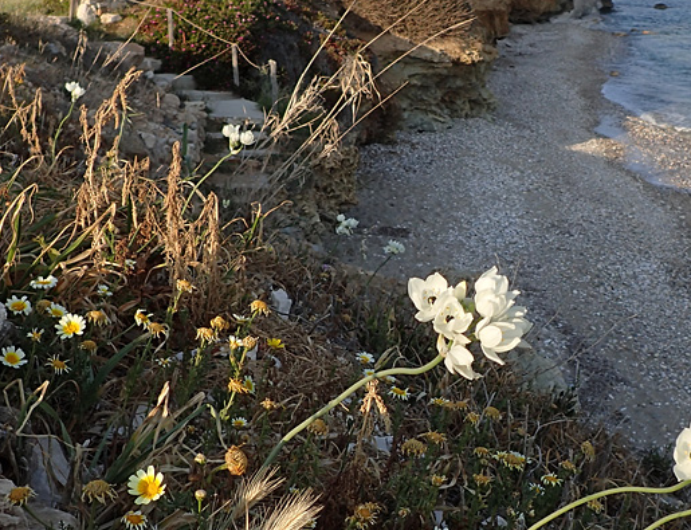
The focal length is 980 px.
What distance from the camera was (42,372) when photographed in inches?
133

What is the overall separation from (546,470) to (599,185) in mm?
10723

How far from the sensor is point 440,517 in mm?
3372

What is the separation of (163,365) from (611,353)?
18.5ft

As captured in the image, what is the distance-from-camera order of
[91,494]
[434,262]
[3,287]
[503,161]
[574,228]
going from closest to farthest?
[91,494] → [3,287] → [434,262] → [574,228] → [503,161]

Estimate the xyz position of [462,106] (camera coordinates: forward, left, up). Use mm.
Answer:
(17592, -2078, 2779)

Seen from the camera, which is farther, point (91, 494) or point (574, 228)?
point (574, 228)

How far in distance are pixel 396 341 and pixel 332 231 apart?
15.5 feet

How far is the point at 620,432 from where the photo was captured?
617 cm

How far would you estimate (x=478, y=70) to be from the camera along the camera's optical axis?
17.9 metres

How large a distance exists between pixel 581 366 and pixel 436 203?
4.67 meters

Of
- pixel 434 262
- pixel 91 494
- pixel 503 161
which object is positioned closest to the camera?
pixel 91 494

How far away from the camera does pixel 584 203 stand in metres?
13.2

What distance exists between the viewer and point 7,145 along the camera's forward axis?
5.85 metres

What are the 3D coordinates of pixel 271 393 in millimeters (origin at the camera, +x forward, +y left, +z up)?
(3752, 280, -494)

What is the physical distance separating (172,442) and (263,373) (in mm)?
792

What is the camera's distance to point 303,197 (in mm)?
9900

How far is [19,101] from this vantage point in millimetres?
6540

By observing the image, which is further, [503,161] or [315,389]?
[503,161]

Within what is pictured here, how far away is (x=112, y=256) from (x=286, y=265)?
1.71 meters

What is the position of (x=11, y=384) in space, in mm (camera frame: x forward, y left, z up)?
(3153, 1053, -381)

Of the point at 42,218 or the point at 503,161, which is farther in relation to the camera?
the point at 503,161

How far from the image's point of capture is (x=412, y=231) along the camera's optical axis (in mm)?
11090
